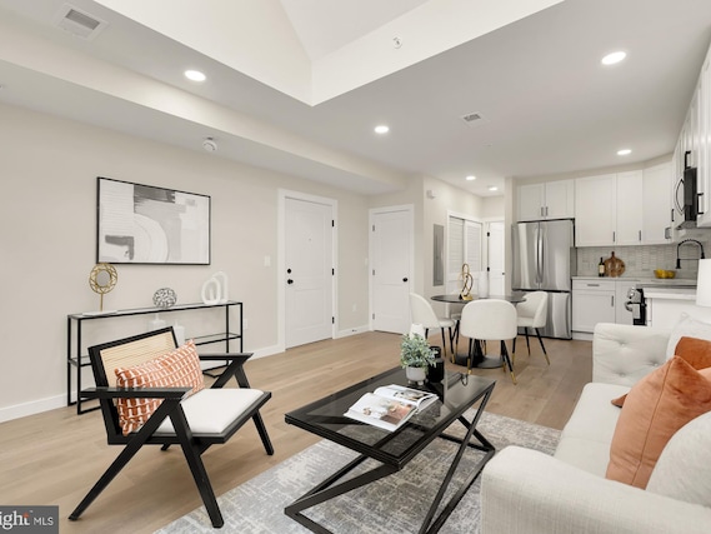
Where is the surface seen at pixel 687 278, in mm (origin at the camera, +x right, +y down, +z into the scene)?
(4229, 143, 4396)

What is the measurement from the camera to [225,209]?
13.5 ft

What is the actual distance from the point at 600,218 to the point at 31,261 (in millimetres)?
6392

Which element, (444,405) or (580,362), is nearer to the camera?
(444,405)

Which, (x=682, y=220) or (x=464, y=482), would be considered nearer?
(x=464, y=482)

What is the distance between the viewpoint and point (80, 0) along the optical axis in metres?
1.96

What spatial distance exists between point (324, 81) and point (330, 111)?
0.28 metres

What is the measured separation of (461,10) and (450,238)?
414 cm

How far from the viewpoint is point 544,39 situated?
2218 mm

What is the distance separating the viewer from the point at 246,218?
4.32m

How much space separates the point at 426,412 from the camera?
5.31 feet

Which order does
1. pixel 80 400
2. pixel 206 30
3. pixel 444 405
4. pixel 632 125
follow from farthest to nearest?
pixel 632 125
pixel 80 400
pixel 206 30
pixel 444 405

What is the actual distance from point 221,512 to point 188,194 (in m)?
3.01

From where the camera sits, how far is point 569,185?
529 centimetres

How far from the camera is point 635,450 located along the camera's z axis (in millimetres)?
935

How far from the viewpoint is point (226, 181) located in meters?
4.13

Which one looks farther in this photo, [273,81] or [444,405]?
[273,81]

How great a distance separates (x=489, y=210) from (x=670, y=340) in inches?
229

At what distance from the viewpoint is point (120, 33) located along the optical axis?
2259mm

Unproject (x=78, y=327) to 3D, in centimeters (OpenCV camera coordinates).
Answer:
(-208, 45, 283)

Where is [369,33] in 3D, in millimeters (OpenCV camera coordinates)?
(115, -1844, 2853)

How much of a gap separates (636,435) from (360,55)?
2961mm

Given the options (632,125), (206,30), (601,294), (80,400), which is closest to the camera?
(206,30)
